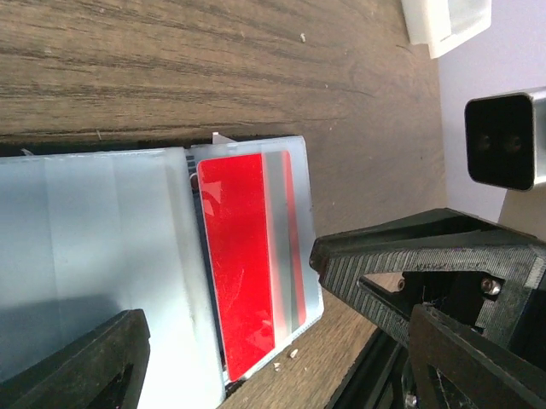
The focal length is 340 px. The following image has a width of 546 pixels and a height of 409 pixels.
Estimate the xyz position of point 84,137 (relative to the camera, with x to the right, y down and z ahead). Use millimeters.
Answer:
(-55, -20, 95)

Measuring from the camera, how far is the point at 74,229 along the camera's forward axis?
0.083 metres

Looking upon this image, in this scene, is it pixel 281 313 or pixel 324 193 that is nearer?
pixel 281 313

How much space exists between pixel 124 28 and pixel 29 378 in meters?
0.100

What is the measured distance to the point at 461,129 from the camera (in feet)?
1.901

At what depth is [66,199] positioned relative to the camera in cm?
8.2

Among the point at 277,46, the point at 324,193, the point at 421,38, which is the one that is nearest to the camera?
the point at 277,46

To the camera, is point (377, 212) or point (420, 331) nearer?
point (420, 331)

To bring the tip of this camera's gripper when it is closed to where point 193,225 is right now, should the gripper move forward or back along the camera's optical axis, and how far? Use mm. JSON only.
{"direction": "forward", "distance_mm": 19}

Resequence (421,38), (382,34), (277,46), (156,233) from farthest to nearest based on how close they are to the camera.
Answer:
(421,38) → (382,34) → (277,46) → (156,233)

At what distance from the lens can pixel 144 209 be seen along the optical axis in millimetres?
100

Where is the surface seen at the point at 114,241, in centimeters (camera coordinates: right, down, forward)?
(-4.5, 0.9, 9.2)

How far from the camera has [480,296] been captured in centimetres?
13.0

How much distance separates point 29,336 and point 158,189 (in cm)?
4.9

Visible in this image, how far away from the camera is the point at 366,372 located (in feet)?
0.887

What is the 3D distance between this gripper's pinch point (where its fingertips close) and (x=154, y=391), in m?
0.044

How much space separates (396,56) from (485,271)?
0.289 m

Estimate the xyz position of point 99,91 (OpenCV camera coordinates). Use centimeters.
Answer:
(-5.3, -3.5, 9.9)

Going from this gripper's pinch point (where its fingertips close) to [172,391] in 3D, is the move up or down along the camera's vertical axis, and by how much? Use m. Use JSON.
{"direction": "down", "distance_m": 0.024}

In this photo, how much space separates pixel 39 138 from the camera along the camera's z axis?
8.6 centimetres

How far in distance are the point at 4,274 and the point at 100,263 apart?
0.81 inches

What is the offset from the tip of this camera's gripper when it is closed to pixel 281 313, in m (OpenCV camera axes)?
(0.001, 0.013, 0.056)

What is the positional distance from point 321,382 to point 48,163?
19.3cm

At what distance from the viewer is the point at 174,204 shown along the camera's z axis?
10.8 cm

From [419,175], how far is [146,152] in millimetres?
384

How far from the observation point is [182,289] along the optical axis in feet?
0.362

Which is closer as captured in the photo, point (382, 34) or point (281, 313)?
point (281, 313)
